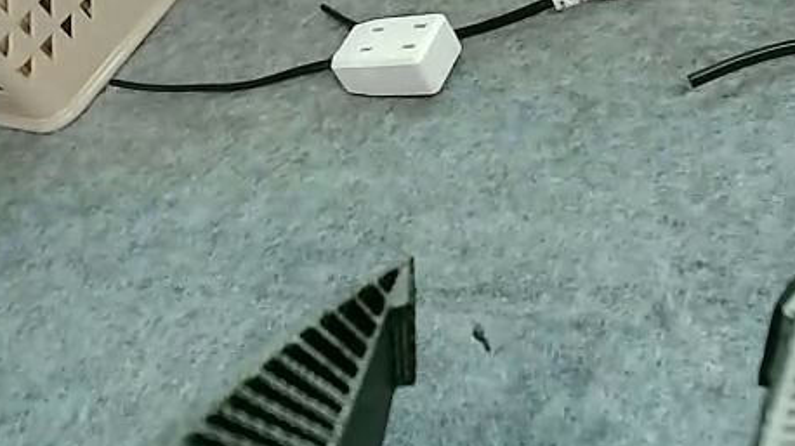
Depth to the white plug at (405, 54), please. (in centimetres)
28.9 centimetres
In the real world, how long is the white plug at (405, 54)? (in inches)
1.9 inches
